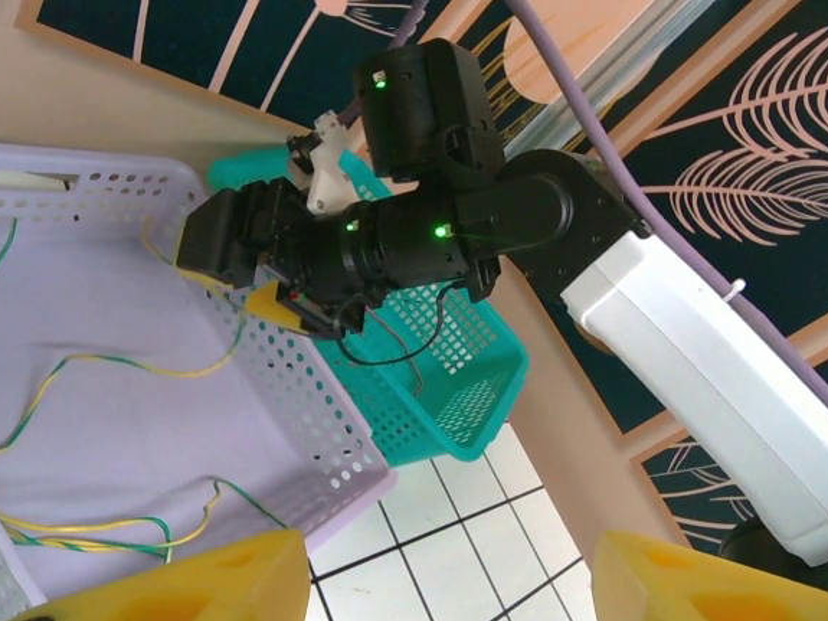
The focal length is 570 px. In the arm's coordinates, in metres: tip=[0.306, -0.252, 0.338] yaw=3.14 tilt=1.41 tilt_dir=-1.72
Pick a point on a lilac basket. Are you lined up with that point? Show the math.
Lilac basket: pixel (123, 440)
Spot straight below the gripper: below the image
Offset right in the image ≈ -0.023 m
Offset up in the image ≈ 0.221 m
Image right, in the arm's axes = (cos(yaw), sin(yaw)) = (cos(3.14), sin(3.14)) = (-1.000, 0.002)
Image up, in the arm's axes = (-sin(yaw), cos(yaw)) = (-0.002, -1.000)
Move = offset right * image right + offset up * image up = -0.023 * (-1.000, 0.002) + 0.221 * (-0.002, -1.000) = (0.023, -0.221) m
Goal = tip + move = (0.306, -0.252) + (0.023, -0.221) = (0.329, -0.473) m
Length of the move = sqrt(0.023^2 + (-0.221)^2) = 0.222 m
Lined up (within 0.02 m)? 0.222 >= 0.02, so no
